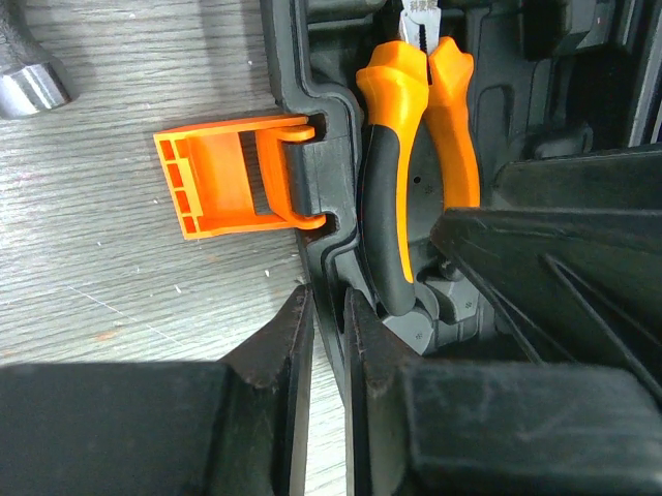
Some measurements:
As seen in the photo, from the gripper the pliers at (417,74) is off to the right.
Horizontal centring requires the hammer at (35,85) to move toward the right.
